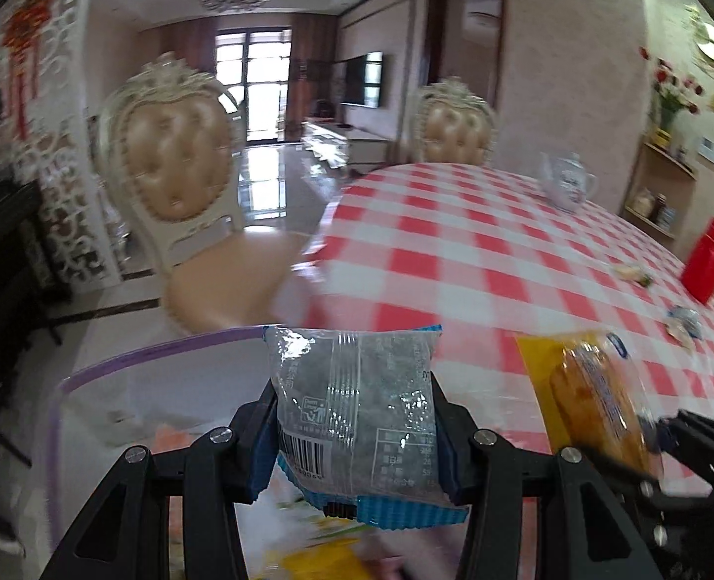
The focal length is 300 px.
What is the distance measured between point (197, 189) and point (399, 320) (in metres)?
0.79

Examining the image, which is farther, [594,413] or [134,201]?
[134,201]

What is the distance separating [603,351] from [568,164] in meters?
0.77

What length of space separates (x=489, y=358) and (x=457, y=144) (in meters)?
1.30

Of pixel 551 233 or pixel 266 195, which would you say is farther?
pixel 266 195

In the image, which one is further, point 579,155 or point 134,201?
point 579,155

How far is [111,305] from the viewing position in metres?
1.22

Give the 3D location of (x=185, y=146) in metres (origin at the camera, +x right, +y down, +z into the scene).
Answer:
(-0.475, -0.403, 0.683)

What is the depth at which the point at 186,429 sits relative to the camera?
0.26m

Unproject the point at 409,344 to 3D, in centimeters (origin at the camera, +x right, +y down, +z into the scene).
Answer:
(1.9, 2.0, 11.0)

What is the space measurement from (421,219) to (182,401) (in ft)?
1.31

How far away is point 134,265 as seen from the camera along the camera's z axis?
150.4 cm

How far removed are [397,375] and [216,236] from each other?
100.6cm

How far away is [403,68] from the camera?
2386 millimetres

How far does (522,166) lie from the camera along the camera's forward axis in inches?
59.71

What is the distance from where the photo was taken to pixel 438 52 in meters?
2.00

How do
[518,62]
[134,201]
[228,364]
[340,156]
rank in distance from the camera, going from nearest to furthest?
[228,364] → [134,201] → [518,62] → [340,156]

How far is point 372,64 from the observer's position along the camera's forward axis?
285.4 cm

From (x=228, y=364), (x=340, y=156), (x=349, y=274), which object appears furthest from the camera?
(x=340, y=156)

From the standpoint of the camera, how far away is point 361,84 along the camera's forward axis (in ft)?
10.53

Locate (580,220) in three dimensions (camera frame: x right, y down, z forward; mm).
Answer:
(598, -190, 641)

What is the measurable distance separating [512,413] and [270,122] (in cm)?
523.6

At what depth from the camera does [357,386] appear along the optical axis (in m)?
0.09
